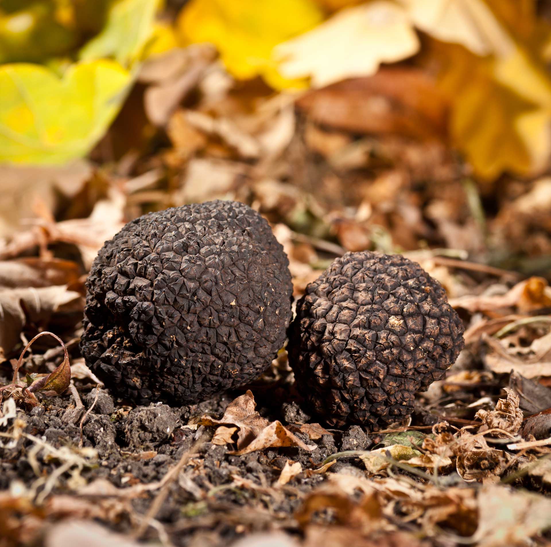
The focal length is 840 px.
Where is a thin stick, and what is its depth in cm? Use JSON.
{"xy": [165, 489], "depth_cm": 16.6}
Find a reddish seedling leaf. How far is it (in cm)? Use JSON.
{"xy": [53, 377], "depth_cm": 19.4}
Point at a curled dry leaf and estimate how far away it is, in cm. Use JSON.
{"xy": [253, 427], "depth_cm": 19.1}
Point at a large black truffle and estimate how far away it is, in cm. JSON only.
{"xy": [186, 303], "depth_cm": 18.8}
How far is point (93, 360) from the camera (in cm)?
20.0
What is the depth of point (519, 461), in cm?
18.8
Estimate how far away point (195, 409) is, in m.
0.205
